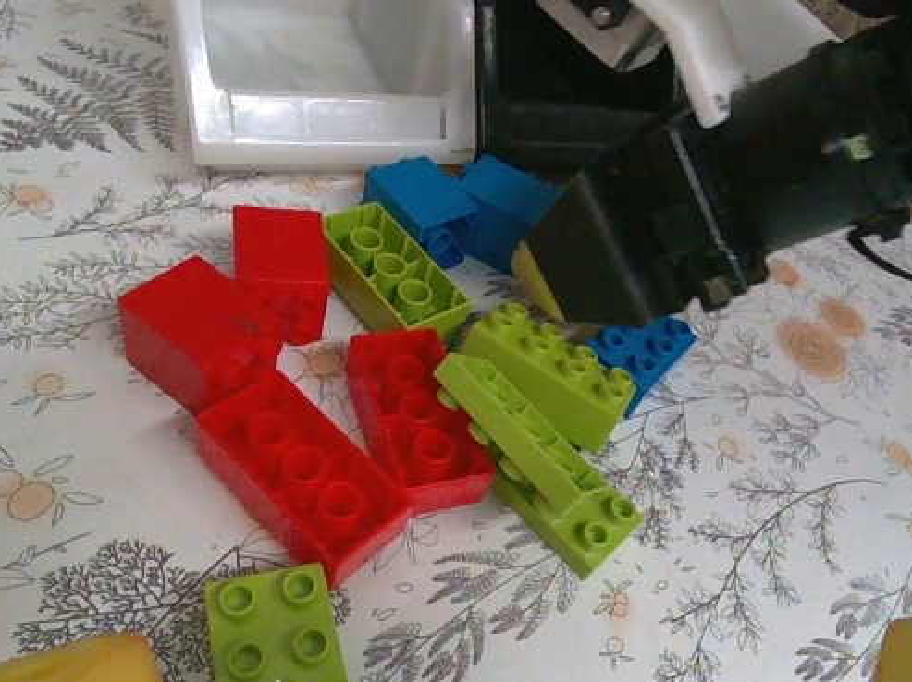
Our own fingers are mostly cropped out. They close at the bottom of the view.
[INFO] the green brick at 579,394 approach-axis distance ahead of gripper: 16.5 centimetres
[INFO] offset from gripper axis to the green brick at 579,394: right by 2.5 centimetres, then down by 3.9 centimetres
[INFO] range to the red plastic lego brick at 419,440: 23.4 centimetres
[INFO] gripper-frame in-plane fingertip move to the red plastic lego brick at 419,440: left by 2.9 centimetres, then down by 4.2 centimetres
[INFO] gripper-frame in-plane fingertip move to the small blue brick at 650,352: right by 5.8 centimetres, then down by 4.0 centimetres
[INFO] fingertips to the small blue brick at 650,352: 21.9 centimetres
